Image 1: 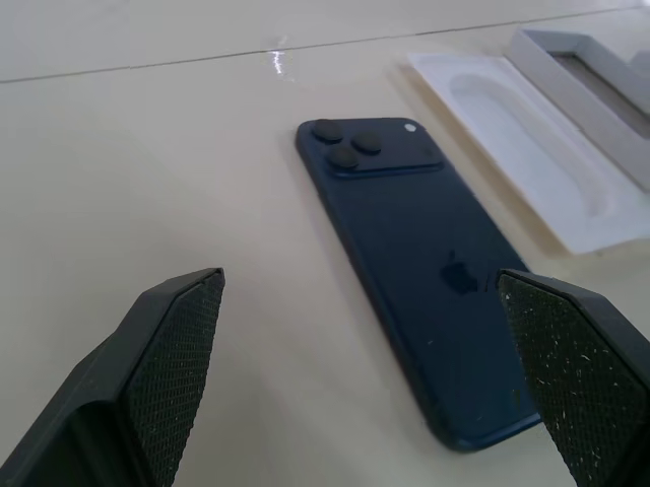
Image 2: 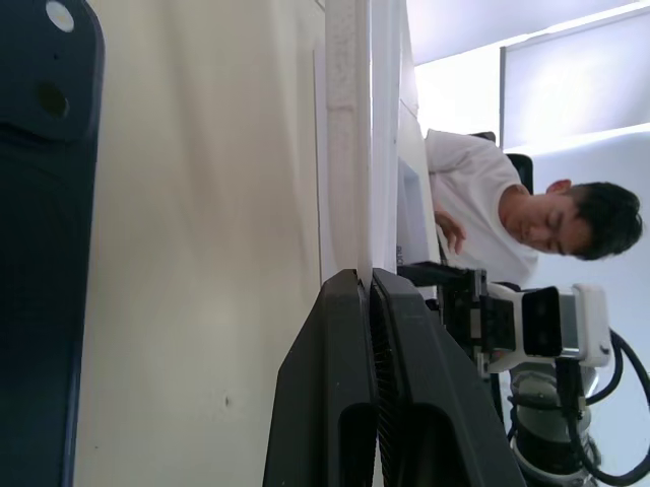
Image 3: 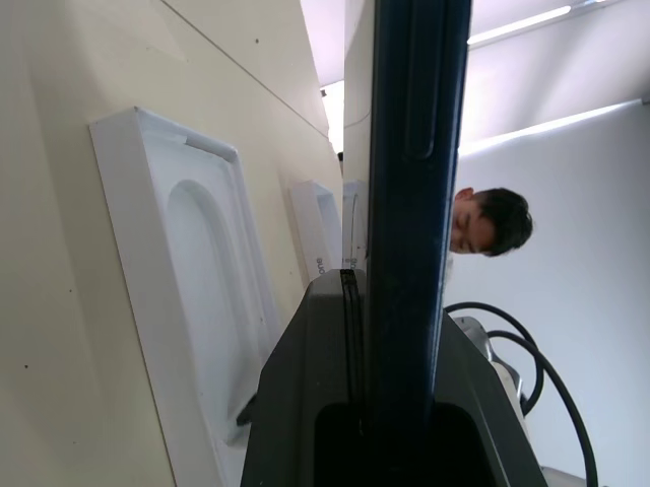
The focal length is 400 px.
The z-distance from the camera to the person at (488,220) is 97.0cm.
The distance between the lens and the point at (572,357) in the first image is 7.2cm.
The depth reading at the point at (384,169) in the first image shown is 20.7cm.
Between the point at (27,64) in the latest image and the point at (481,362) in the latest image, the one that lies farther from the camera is the point at (27,64) in the latest image.
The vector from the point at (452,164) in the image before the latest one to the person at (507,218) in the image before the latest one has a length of 18.5cm.
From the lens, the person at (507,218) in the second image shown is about 94.6cm away.
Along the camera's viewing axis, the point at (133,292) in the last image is 16.9cm out.
